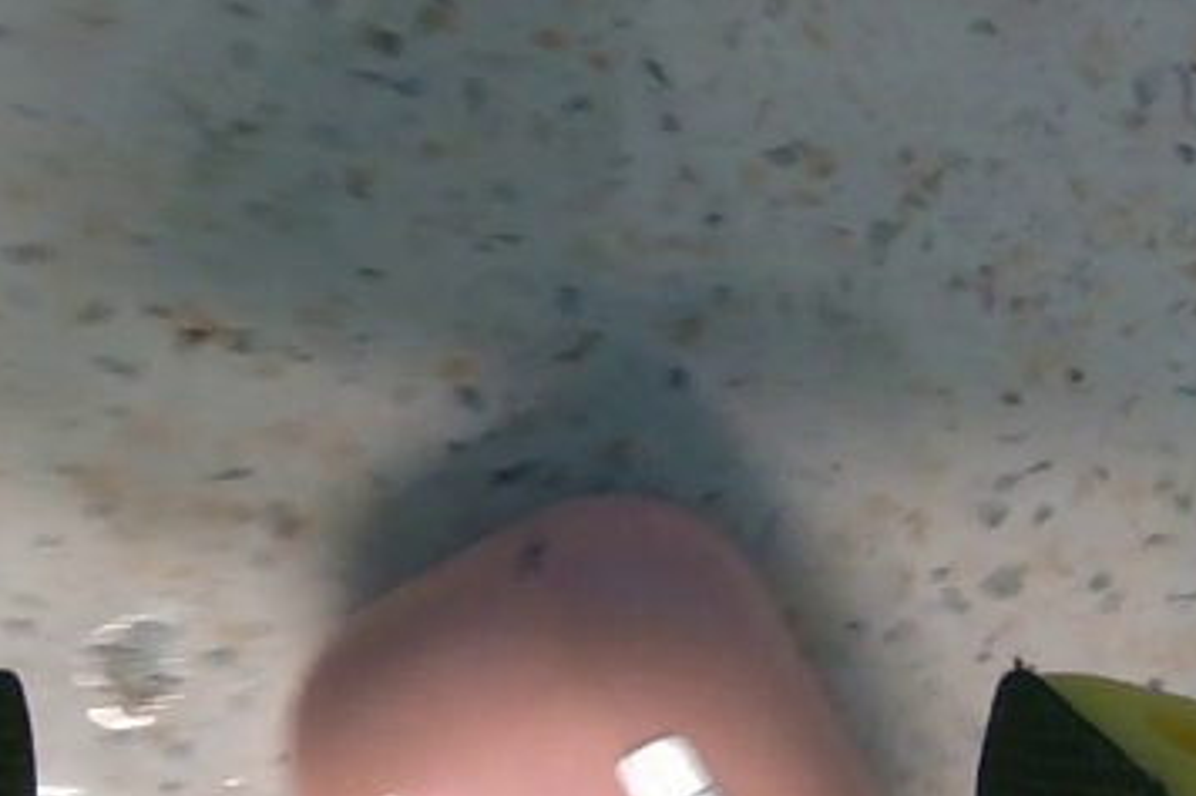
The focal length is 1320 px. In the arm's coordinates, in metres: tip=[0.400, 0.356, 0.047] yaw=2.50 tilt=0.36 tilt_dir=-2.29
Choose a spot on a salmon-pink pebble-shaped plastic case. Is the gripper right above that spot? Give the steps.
Salmon-pink pebble-shaped plastic case: at (599, 780)
Spot straight below the gripper: (498, 655)
Gap right in the image ≈ 0.009 m
Gap up in the image ≈ -0.010 m
Image right, in the arm's axes = (cos(yaw), sin(yaw)) = (cos(2.50), sin(2.50)) = (-0.801, 0.598)
Image up, in the arm's axes = (-sin(yaw), cos(yaw)) = (-0.598, -0.801)
Move = gap right * image right + gap up * image up = 0.009 * (-0.801, 0.598) + (-0.010) * (-0.598, -0.801) = (-0.001, 0.013) m
Target = tip + move = (0.400, 0.356) + (-0.001, 0.013) = (0.399, 0.369) m
Length of the move = sqrt((-0.001)^2 + 0.013^2) = 0.013 m
Lined up (within 0.02 m)? 0.013 < 0.02, so yes
